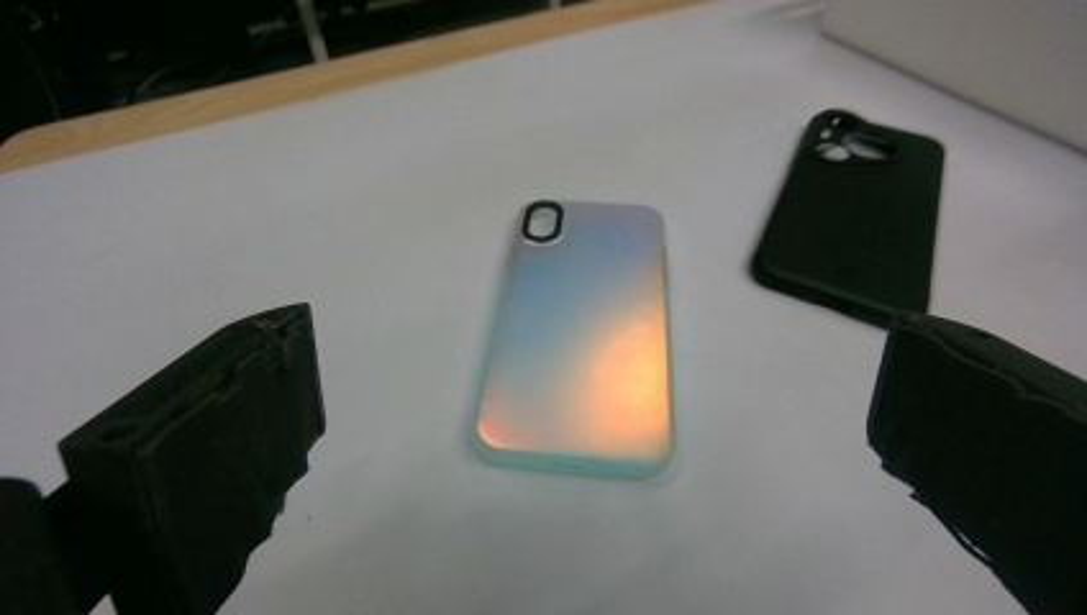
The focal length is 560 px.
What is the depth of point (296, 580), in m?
0.175
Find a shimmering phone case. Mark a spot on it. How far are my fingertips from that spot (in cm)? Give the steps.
Where the fingertips would meet: pixel (594, 340), depth ~ 11.2 cm
Shimmering phone case: pixel (583, 347), depth ~ 23.6 cm
Forward = object depth - fingertip depth = 23.6 - 11.2 = 12.4 cm
Right of the fingertips ~ 0.7 cm
Down from the fingertips ~ 1.0 cm
Total distance = sqrt(forward**2 + right**2 + down**2) = sqrt(12.4**2 + 0.7**2 + 1.0**2) = 12.5 cm
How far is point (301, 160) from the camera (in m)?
0.326
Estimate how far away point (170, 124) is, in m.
0.382
